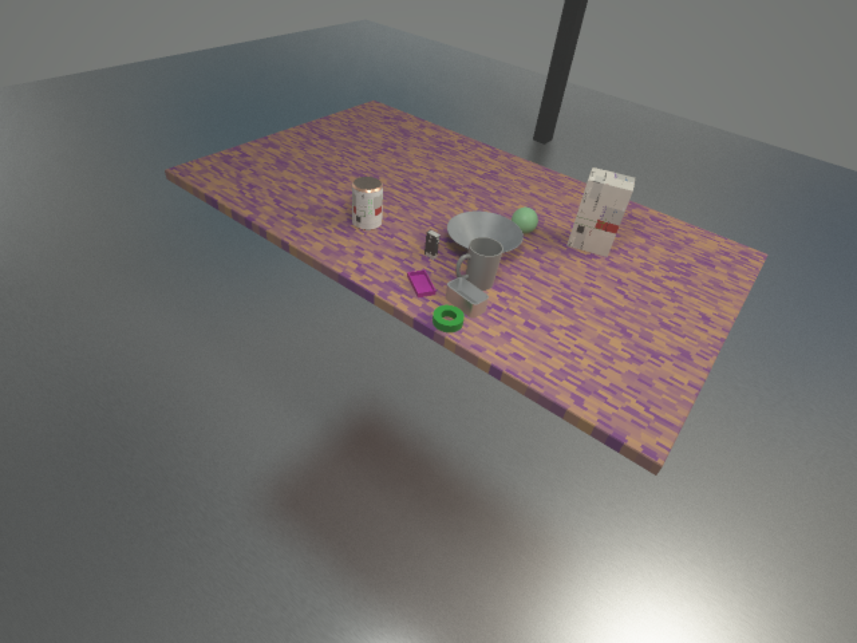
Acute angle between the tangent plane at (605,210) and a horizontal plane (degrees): 90
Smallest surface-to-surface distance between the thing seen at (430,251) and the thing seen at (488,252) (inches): 3.5
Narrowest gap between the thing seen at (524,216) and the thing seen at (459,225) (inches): 1.0
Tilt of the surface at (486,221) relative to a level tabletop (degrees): 43
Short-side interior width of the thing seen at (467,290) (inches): 1.6
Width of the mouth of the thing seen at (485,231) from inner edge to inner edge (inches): 7.0
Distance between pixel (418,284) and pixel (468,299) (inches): 4.5
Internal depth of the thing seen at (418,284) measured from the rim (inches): 0.4
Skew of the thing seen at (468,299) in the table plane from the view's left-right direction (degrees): 48
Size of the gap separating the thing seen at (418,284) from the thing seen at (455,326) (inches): 2.2
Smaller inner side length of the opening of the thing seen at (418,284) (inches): 1.5
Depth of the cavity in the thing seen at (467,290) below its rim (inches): 1.3
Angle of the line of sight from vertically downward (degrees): 48
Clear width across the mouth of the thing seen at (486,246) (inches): 2.7
